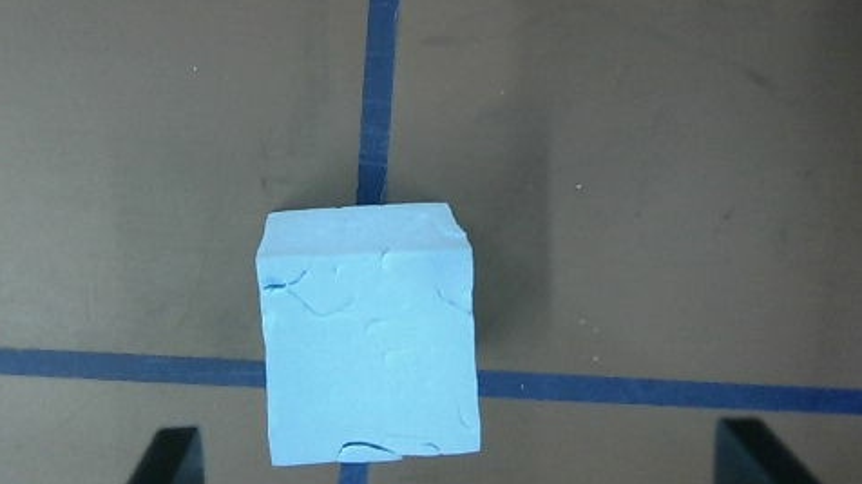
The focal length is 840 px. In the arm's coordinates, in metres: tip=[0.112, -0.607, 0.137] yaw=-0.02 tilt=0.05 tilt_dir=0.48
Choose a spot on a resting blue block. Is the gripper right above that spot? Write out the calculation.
Resting blue block: pixel (364, 287)
Where the gripper would land: (425, 331)
Error right in the image ~ -0.017 m
Error up in the image ~ 0.013 m
Image right, in the arm's axes = (cos(yaw), sin(yaw)) = (cos(-0.02), sin(-0.02)) = (1.000, -0.020)
Image up, in the arm's axes = (-sin(yaw), cos(yaw)) = (0.020, 1.000)
Move = error right * image right + error up * image up = -0.017 * (1.000, -0.020) + 0.013 * (0.020, 1.000) = (-0.017, 0.013) m
Goal = tip + move = (0.112, -0.607) + (-0.017, 0.013) = (0.095, -0.594) m
Distance to move = sqrt((-0.017)**2 + 0.013**2) = 0.021 m
Lined up (within 0.02 m)? 0.021 >= 0.02, so no
